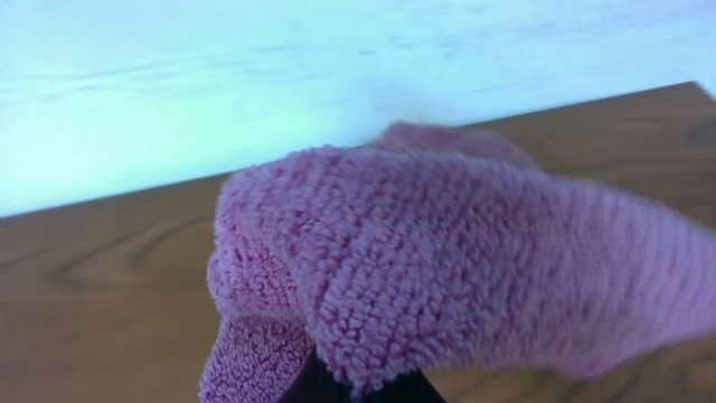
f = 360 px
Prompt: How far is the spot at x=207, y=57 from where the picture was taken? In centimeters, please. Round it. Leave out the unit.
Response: 37

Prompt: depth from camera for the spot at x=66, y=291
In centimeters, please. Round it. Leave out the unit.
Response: 41

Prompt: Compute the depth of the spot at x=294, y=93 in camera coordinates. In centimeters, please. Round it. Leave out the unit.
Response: 43

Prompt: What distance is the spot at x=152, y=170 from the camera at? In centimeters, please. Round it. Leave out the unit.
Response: 48

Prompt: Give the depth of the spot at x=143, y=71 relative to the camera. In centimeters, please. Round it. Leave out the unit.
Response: 37

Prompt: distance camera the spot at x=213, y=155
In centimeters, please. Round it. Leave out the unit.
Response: 48

